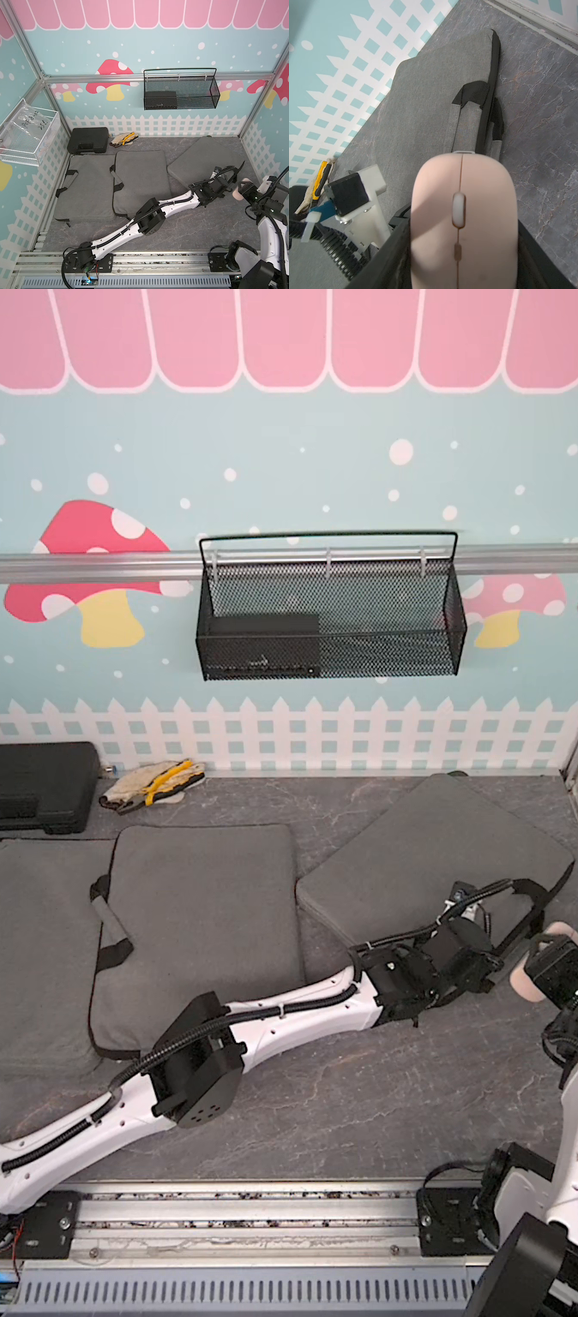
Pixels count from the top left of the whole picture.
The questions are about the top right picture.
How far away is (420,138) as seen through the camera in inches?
12.88

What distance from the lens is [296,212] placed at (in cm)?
69.4

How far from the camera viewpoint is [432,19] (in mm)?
482

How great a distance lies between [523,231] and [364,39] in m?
0.564

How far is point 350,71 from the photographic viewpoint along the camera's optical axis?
0.535 m

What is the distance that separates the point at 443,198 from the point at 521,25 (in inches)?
12.94

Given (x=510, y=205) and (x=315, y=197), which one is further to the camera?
(x=315, y=197)

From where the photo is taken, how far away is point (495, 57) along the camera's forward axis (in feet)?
0.890

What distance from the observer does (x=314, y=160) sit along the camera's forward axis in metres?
0.727

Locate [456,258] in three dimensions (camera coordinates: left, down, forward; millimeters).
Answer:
(-11, 48, 73)

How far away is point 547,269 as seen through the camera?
0.055 meters

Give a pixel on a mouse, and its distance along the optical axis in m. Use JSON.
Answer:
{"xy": [463, 220], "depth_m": 0.074}

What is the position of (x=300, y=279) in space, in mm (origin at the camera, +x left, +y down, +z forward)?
(344, 336, 511)

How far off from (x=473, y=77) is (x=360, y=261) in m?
0.328

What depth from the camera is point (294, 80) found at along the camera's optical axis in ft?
1.710

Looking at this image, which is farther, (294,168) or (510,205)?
(294,168)

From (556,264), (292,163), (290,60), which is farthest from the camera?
(292,163)

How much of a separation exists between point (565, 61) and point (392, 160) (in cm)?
35.6
